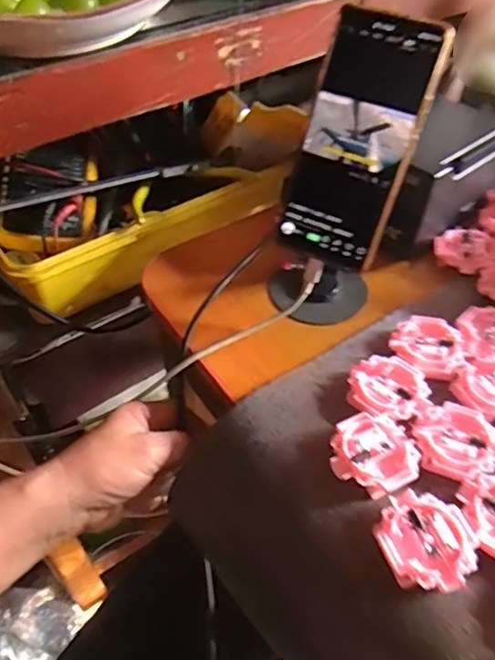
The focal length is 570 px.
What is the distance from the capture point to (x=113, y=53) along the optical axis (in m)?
0.386

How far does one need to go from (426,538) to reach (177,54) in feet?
1.193

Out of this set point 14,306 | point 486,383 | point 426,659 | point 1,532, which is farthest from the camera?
point 14,306

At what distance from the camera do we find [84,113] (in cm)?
39.3

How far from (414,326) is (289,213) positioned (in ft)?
0.419

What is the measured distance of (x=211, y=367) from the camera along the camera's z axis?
43.6 cm

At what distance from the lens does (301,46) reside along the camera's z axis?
0.484 metres

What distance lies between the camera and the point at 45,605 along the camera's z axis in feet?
2.808

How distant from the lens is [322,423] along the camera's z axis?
1.249 ft

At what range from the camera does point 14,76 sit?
36.0 cm

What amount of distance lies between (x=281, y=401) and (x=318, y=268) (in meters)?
0.108

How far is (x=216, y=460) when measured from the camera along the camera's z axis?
0.402 m

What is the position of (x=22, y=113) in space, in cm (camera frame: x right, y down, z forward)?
(-14.5, -13.9, 36.8)

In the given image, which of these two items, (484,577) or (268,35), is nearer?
(484,577)

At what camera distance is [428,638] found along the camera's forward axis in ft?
0.982

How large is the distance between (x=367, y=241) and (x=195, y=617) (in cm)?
33.8

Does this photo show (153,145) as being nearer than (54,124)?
No

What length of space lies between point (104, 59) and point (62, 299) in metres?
0.214

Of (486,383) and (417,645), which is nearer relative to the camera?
(417,645)

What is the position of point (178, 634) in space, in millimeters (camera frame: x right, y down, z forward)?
(-58, 254, 467)

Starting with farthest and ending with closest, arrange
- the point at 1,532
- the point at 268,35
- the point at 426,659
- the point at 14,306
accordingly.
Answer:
1. the point at 14,306
2. the point at 268,35
3. the point at 1,532
4. the point at 426,659

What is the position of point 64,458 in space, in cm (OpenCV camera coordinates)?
(-12.5, 8.8, 38.4)

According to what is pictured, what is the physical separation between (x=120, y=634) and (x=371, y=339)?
0.327 meters
